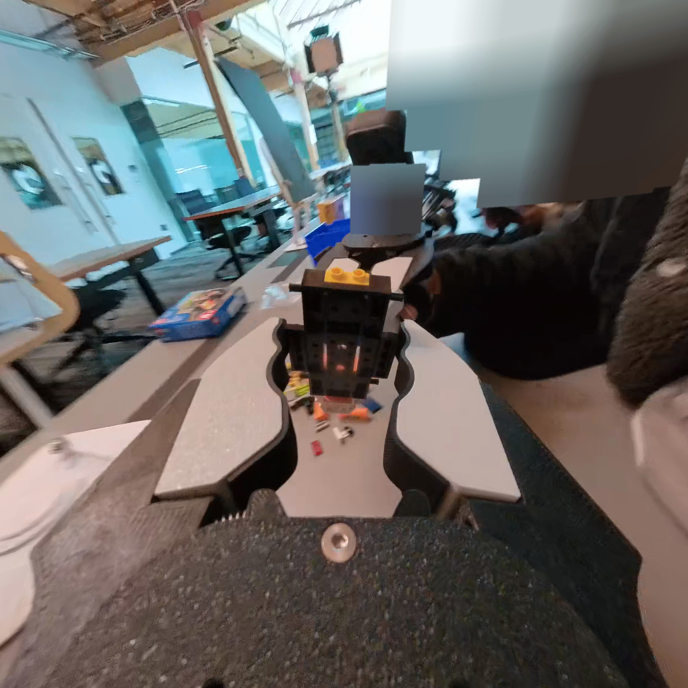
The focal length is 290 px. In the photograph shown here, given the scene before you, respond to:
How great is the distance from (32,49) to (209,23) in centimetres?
230.1

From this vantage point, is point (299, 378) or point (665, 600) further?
point (299, 378)

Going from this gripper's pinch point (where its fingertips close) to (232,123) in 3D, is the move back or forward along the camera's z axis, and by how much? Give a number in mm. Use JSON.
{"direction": "forward", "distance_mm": 4563}

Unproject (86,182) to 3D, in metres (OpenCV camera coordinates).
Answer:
(-3.870, -2.426, 4.339)

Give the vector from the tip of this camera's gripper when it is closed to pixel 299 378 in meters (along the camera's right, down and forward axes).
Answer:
(-0.062, 0.059, 0.267)

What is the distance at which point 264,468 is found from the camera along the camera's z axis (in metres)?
0.067

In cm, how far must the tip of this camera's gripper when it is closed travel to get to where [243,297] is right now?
60.6

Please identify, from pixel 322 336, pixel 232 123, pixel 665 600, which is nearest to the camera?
pixel 322 336

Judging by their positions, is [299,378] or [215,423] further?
[299,378]

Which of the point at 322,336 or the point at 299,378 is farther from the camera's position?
the point at 299,378

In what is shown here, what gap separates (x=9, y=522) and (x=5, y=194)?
5315 mm

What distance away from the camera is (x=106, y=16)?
4047mm

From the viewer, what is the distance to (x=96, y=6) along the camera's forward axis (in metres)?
3.834

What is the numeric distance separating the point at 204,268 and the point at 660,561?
15.878 feet

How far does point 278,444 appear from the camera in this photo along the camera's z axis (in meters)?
0.070

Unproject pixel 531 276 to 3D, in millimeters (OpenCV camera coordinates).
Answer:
(213, -77, 328)

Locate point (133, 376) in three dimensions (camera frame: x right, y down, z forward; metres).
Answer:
(-0.377, 0.059, 0.518)

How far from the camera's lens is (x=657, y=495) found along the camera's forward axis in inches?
8.31

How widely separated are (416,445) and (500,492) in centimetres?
1.9

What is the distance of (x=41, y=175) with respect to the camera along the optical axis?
3.819m

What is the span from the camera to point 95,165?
14.668ft

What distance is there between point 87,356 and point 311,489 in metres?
2.956

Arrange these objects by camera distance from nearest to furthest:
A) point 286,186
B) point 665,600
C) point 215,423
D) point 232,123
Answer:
point 215,423, point 665,600, point 286,186, point 232,123

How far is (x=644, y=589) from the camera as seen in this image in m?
0.173

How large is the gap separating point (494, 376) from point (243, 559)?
13.94 inches

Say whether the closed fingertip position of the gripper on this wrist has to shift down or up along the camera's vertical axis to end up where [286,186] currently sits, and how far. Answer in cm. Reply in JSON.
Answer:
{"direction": "up", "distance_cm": 53.2}

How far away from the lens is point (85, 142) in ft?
14.291
